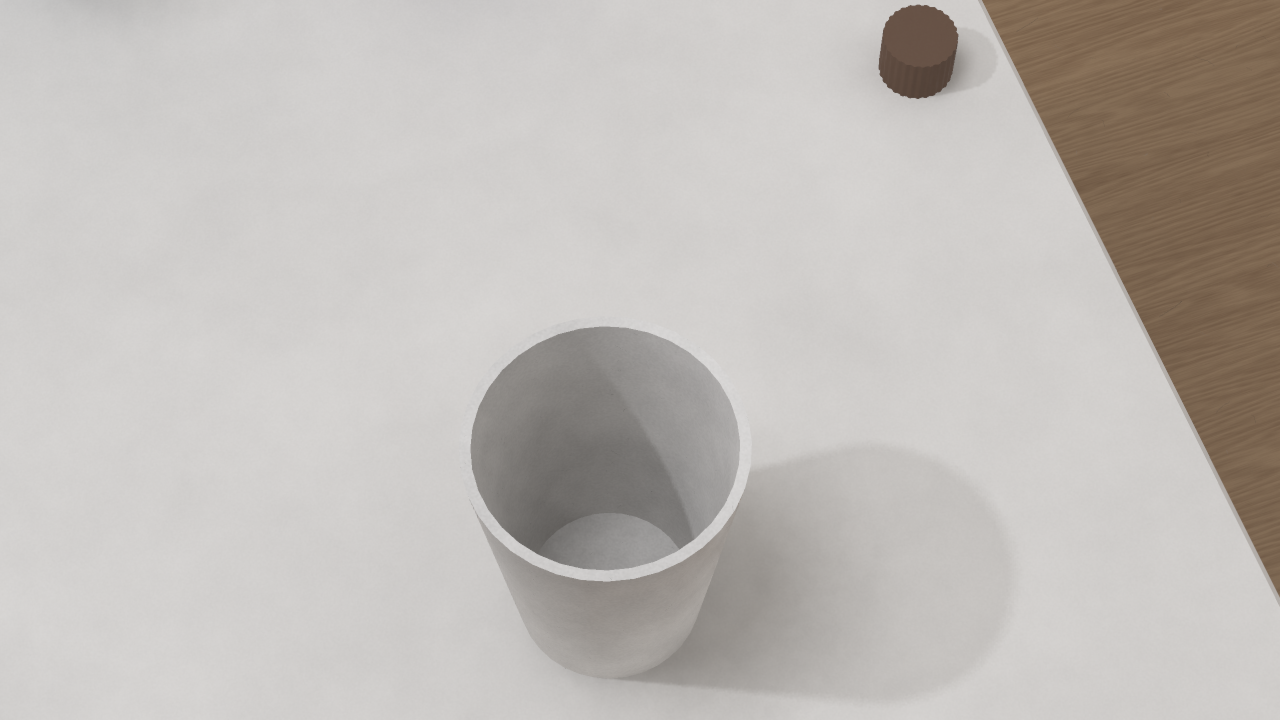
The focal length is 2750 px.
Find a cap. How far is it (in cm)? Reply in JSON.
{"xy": [918, 51], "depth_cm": 85.5}
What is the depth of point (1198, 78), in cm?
167.3
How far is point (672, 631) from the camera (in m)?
0.755
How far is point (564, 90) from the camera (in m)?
0.870
